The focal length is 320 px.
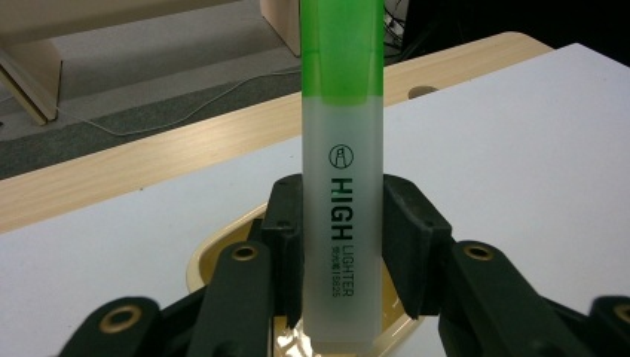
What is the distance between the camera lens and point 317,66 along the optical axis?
8.6 cm

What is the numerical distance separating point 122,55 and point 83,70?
203 millimetres

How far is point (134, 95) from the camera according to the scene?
4.952 feet

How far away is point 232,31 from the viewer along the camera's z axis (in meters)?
1.897

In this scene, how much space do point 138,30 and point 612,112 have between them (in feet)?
7.343

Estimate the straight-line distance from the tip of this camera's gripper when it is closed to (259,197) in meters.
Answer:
0.199

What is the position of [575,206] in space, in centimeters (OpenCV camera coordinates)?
(24.0, 2.5, 29.4)

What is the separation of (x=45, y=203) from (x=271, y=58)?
153.5 cm

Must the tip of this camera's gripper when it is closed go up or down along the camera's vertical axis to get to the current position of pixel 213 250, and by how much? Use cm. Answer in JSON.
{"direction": "down", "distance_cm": 2.5}

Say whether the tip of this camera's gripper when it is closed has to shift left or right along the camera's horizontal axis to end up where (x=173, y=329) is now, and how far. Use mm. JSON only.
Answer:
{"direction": "left", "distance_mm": 38}

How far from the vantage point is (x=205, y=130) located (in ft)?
1.289

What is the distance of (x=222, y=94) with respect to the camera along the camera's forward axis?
4.967ft

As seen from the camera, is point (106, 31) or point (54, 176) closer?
point (54, 176)

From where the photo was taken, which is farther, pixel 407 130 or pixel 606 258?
pixel 407 130

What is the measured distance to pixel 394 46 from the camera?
172.0 cm

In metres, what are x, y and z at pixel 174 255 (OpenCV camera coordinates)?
(-0.116, 0.063, 0.265)

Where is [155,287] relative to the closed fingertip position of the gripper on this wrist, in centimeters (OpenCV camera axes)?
(-13.3, 7.6, 13.4)

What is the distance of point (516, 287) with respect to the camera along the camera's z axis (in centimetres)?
6.0

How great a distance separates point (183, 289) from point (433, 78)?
0.408m

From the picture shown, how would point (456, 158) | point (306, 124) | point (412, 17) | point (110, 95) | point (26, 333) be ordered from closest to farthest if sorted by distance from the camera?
point (306, 124), point (26, 333), point (456, 158), point (412, 17), point (110, 95)

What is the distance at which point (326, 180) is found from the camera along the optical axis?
0.089 meters

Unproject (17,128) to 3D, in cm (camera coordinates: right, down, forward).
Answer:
(-127.6, -21.5, 137.0)

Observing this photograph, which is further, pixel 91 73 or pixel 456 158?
pixel 91 73

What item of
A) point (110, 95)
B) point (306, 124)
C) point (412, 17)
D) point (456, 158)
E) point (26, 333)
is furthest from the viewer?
point (110, 95)

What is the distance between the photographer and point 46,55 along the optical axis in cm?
153.2

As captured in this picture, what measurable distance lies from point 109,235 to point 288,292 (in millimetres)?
265
